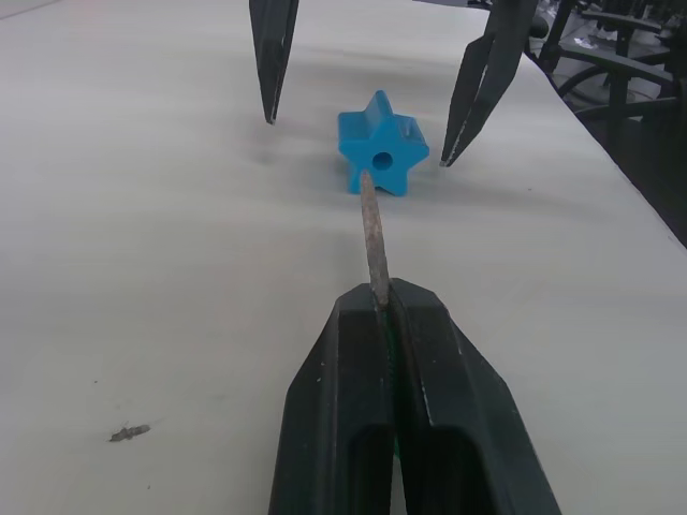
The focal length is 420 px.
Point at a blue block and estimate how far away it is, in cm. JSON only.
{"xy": [381, 148], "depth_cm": 15.2}
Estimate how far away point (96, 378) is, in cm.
10.0
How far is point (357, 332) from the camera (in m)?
0.070
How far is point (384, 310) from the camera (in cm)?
8.2
